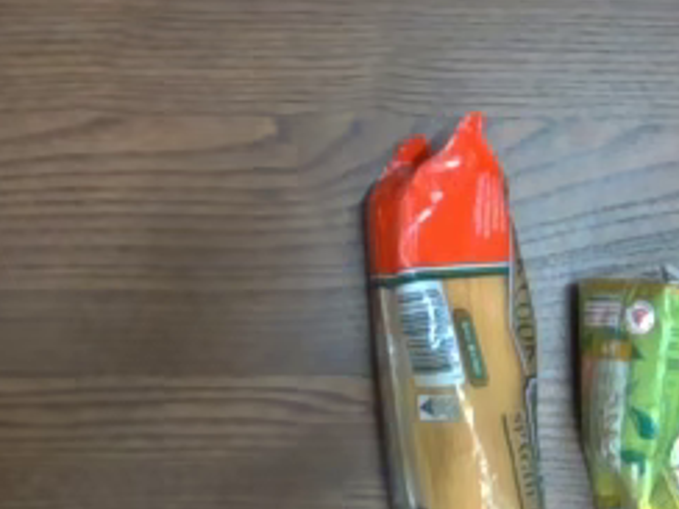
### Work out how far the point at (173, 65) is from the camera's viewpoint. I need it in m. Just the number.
0.444

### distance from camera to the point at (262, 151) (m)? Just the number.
0.439

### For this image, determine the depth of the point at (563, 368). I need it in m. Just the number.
0.423

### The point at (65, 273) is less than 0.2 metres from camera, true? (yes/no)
no

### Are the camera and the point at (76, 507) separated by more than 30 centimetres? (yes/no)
yes

